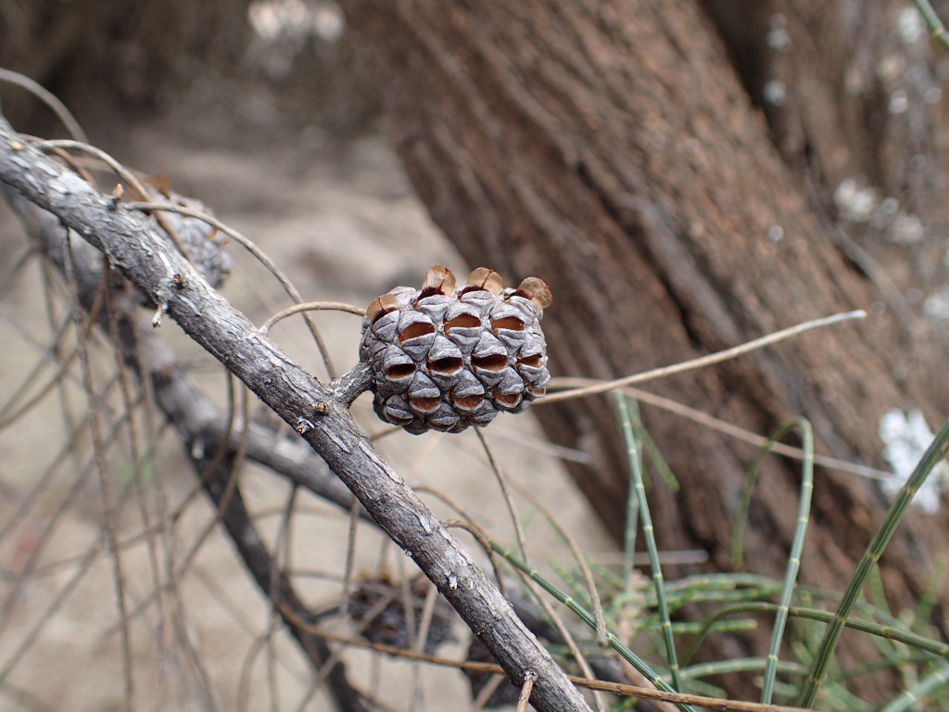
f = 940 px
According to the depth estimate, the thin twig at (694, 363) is 13 cm from the camera.
